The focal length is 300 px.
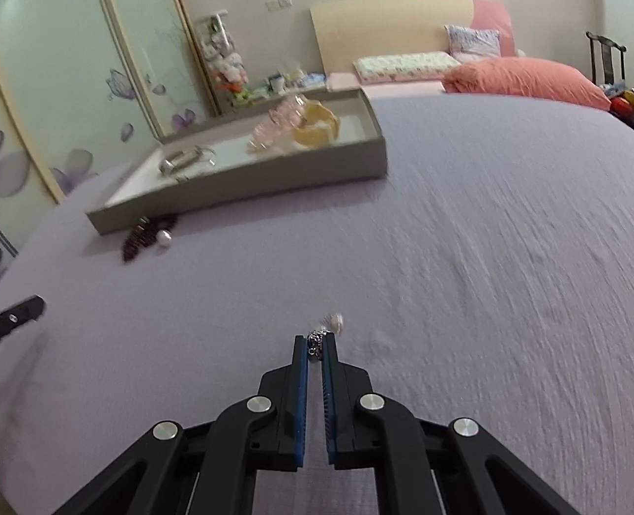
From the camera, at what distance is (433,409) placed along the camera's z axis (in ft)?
0.356

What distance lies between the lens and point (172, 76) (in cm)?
151.9

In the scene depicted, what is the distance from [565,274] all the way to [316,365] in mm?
153

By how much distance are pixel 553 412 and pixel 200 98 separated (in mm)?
2393

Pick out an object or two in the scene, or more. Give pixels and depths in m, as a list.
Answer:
- purple sheet (512, 269): 0.149 m

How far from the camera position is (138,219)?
277 mm

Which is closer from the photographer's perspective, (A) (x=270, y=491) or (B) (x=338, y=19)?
(A) (x=270, y=491)

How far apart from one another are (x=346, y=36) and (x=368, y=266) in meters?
2.173

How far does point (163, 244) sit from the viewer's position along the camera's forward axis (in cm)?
23.7

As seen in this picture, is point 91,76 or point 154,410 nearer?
point 154,410

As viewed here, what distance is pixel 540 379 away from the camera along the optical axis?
102 mm

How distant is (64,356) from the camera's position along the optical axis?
17.1 centimetres

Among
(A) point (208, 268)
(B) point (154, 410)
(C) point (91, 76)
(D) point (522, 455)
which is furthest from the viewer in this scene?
(C) point (91, 76)

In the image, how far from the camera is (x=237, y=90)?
189.1 cm

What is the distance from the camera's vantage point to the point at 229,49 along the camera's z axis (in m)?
1.678

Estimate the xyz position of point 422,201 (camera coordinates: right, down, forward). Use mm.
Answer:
(76, -41, 209)

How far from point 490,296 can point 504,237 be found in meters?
0.051

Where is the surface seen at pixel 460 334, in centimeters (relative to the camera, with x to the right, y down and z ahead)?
(6.9, 3.6, 13.1)
